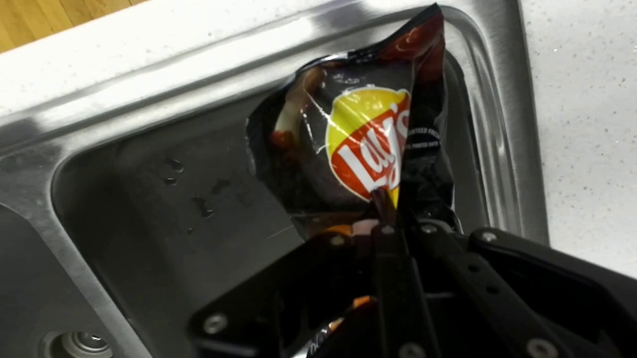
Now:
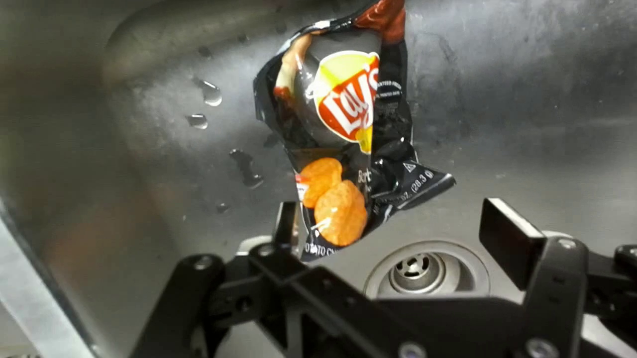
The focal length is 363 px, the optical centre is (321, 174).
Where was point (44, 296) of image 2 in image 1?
[97, 283]
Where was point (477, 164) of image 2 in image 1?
hidden
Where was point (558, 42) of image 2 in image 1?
hidden
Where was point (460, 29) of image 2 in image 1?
hidden
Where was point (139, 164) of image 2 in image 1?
[138, 210]
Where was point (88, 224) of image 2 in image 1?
[114, 248]
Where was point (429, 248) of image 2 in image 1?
hidden
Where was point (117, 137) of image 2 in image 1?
[125, 197]
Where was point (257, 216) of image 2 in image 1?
[212, 234]
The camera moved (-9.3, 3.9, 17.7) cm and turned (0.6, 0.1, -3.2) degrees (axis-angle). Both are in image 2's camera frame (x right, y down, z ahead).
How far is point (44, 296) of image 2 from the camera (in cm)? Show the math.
Same point in image 1: (97, 283)
Lens distortion: small
Corrected for the turn = (97, 283) rotated by (-0.6, -0.1, 3.2) degrees = (90, 275)
Parallax in x = 90 - 44 = 46 px
Pixels from centre = 90 - 321 = -231 px
Depth = (focal length · move right - pixels from centre · move ahead) / parallax = (363 · (-9.3) - (-231) · 17.7) / 46 = (-3375.9 - (-4088.7)) / 46 = 712.8 / 46 = 15.5 cm
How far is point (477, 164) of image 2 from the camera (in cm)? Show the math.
Same point in image 1: hidden, so can't triangulate
Depth by eye ≈ 28.0 cm
